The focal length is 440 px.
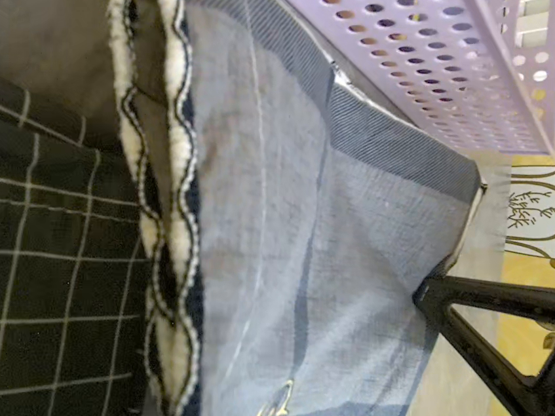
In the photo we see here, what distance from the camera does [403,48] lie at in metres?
0.259

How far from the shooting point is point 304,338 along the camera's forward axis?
17.8 cm

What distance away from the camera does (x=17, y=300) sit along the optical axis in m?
0.101

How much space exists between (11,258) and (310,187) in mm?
107

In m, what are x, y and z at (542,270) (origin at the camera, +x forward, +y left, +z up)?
(0.750, -0.374, -0.085)

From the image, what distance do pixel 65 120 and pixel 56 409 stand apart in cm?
7.4

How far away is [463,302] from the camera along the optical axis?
0.788 ft

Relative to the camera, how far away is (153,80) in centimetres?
8.2

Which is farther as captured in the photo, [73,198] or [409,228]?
[409,228]

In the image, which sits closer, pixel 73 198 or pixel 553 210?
pixel 73 198

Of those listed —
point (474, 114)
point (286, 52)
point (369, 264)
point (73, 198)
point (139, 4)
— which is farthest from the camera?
point (474, 114)

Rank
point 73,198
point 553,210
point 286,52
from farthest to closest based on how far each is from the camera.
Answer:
point 553,210, point 286,52, point 73,198

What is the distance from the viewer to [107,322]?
0.400 ft

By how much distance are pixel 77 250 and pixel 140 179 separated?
4.8 cm

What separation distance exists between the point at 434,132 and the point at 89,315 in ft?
1.111

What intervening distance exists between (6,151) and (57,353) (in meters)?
0.053

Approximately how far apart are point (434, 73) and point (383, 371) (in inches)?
6.29

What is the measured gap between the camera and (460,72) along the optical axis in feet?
0.898

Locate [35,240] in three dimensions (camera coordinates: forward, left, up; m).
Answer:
(0.103, 0.062, -0.008)

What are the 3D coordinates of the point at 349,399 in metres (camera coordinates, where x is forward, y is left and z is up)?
(0.220, -0.031, -0.084)

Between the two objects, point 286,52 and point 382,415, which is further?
point 382,415

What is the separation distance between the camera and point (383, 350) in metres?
0.235

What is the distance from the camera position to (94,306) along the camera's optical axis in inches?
4.65
